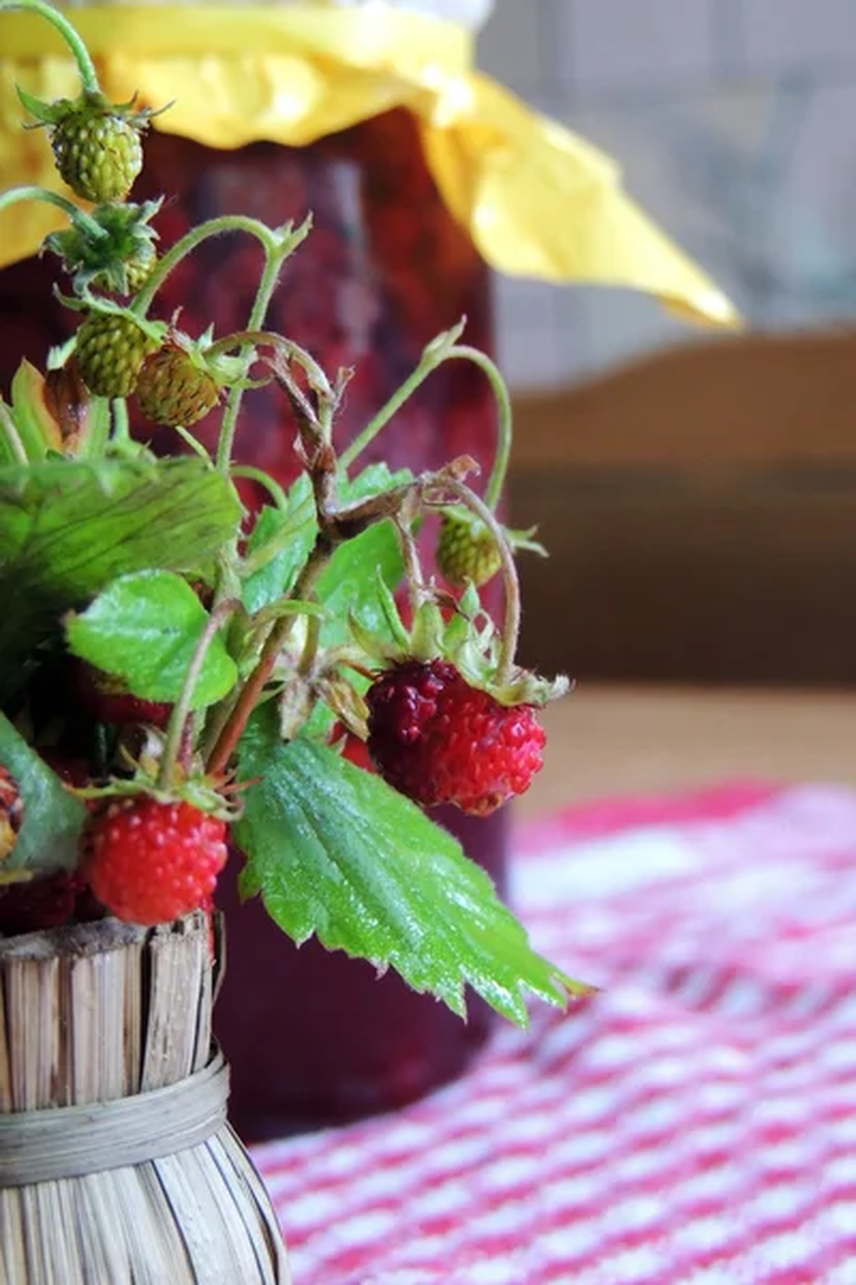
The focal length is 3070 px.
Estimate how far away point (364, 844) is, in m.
0.27
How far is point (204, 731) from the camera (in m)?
0.27
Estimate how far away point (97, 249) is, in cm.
25.5
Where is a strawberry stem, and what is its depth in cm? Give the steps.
Position in the image: (255, 324)
Opposite edges: (217, 465), (307, 219)
Span in the image = sqrt((307 - 217)**2 + (465 - 219)**2) = 262 px
True span ~ 2.2 cm
Distance = focal length * true span / span in the image = 3070 * 2.2 / 262 = 25.8 cm
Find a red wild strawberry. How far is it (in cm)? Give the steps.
Position in the image: (450, 737)
Opposite edges: (367, 697), (531, 778)
Span in the image = sqrt((531 - 367)**2 + (778 - 697)**2) = 183 px
True span ~ 1.6 cm
Distance = focal length * true span / span in the image = 3070 * 1.6 / 183 = 26.8 cm
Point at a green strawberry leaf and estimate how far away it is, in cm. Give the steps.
Position in the image: (377, 877)
Opposite edges: (240, 769), (566, 1001)
Span in the image = sqrt((566 - 240)**2 + (1001 - 769)**2) = 400 px
True span ~ 3.6 cm
Distance = focal length * true span / span in the image = 3070 * 3.6 / 400 = 27.6 cm
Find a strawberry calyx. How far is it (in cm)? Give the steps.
Position in the image: (454, 645)
Opposite edges: (352, 613), (563, 692)
Span in the image = sqrt((563 - 352)**2 + (692 - 613)**2) = 225 px
True span ~ 2.0 cm
Distance = focal length * true span / span in the image = 3070 * 2.0 / 225 = 27.3 cm
